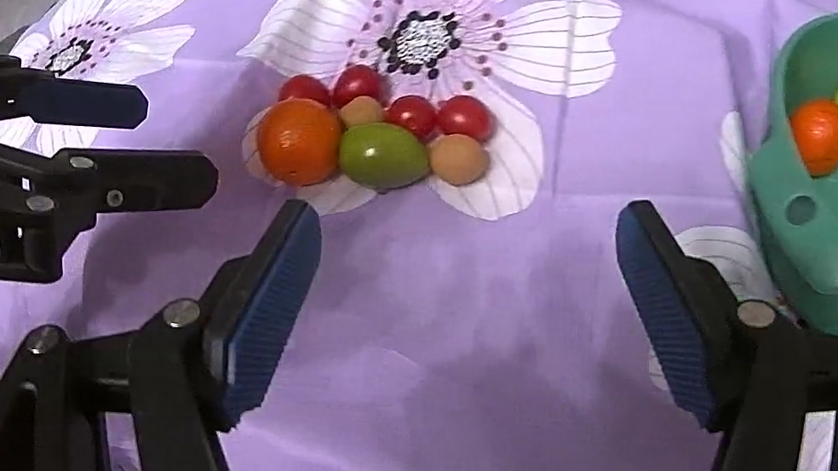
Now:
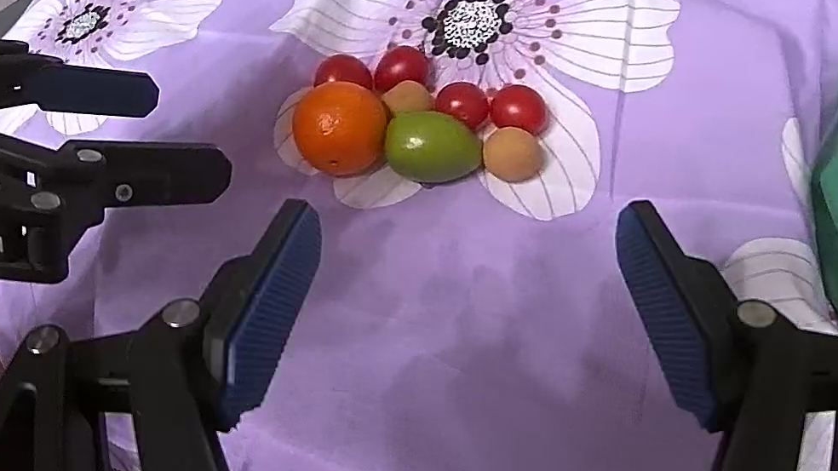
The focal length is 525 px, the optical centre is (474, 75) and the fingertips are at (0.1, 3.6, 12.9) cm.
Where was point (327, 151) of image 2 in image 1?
[287, 162]
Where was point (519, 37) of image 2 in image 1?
[467, 52]
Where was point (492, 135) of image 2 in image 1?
[439, 143]
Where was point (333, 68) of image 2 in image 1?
[293, 87]
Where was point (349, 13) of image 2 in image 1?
[310, 37]
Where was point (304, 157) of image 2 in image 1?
[268, 170]
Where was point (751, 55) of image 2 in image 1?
[692, 55]
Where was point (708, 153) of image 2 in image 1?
[649, 150]
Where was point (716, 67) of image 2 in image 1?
[657, 68]
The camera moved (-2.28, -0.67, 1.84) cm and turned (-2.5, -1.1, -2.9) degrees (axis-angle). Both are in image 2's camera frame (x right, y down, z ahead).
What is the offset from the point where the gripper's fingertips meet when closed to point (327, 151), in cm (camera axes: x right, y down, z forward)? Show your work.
Same point in image 1: (287, 162)
Lens distortion: too large to triangulate
Depth by eye ≈ 23.0 cm
Right of the camera ≈ -6.7 cm
Down from the camera ≈ 3.4 cm
From the fingertips = (right, down, depth) - fingertips = (-6.7, 3.4, 23.0) - (0.1, 3.6, 12.9) = (-6.8, -0.2, 10.1) cm
Between the fingers? no
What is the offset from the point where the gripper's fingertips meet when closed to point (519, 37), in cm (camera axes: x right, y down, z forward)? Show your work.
Same point in image 1: (467, 52)
Lens distortion: small
Without the rotation = (467, 52) rotated by (2.5, 1.1, 2.9) degrees = (479, 29)
Shift in x = 479 - 519 = -40 px
Pixels from centre = 479 - 474 = 5 px
Depth = (focal length * move right - pixels from centre * move ahead) / shift = (525 * (-2.28) - 5 * 1.84) / (-40) = (-1197 - 9.2) / (-40) = -1206.2 / (-40) = 30.2 cm
Right of the camera = (x - centre x) * depth / focal length = (519 - 474) * 30.2 / 525 = 2.6 cm
Down from the camera = (y - centre y) * depth / focal length = (37 - 75) * 30.2 / 525 = -2.2 cm
From the fingertips = (right, down, depth) - fingertips = (2.6, -2.2, 30.2) - (0.1, 3.6, 12.9) = (2.5, -5.8, 17.3) cm
Between the fingers? no
